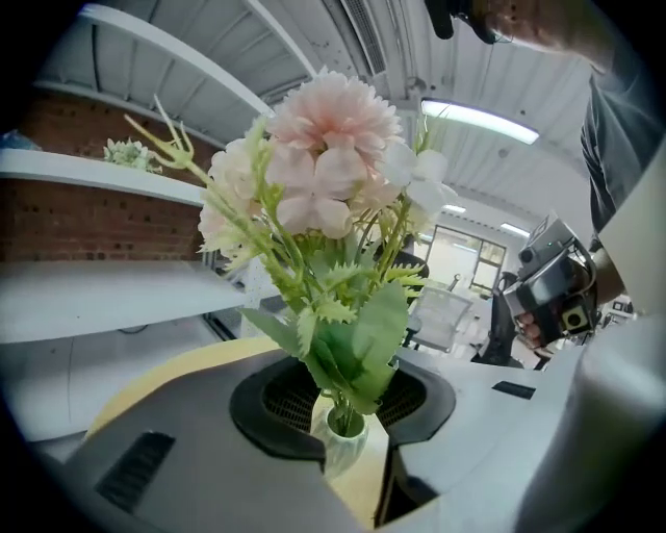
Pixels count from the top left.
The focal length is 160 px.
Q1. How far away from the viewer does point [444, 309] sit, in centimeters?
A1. Point [444, 309] sits about 113.0 cm away.

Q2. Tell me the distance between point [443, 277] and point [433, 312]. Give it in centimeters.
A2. About 444.2 cm, straight-line.

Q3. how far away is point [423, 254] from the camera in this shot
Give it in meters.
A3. Depth: 4.898 m.

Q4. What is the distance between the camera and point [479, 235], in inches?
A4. About 155.2 in from the camera.

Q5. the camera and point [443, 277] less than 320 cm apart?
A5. no

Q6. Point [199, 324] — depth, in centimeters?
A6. About 88.6 cm.

